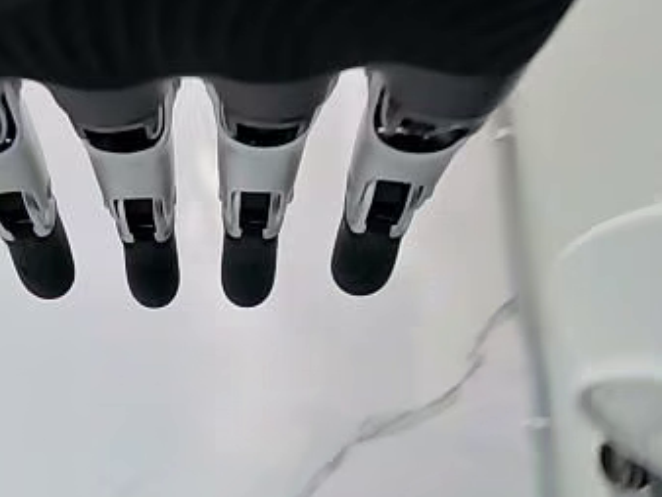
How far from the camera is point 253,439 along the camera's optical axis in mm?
471

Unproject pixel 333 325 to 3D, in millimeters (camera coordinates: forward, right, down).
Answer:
(501, 2, 62)

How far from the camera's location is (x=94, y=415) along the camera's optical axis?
0.462 m

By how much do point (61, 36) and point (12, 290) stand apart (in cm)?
50.2

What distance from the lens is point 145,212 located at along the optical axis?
13.8 cm

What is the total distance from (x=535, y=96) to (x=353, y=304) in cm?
20.9

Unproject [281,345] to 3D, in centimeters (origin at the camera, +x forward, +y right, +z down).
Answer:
(49.3, -3.9, 7.7)

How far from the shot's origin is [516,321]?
1.667ft

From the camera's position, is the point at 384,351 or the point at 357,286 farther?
the point at 384,351

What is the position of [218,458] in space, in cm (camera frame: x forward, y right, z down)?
(46.4, -8.5, 16.4)

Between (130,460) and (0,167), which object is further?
(130,460)

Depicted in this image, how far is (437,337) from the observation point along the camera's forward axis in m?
0.503

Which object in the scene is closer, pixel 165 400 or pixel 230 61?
pixel 230 61

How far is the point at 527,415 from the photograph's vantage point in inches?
19.35

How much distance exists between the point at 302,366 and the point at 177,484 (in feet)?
0.446

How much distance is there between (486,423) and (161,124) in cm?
43.3

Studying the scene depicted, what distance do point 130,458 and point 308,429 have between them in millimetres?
143

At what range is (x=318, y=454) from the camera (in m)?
0.474

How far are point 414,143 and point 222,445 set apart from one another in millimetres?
396

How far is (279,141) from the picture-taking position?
124 mm

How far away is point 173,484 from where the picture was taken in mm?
454

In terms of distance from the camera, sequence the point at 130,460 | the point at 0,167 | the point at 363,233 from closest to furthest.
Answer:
the point at 0,167, the point at 363,233, the point at 130,460

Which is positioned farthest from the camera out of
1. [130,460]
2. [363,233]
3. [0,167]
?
[130,460]
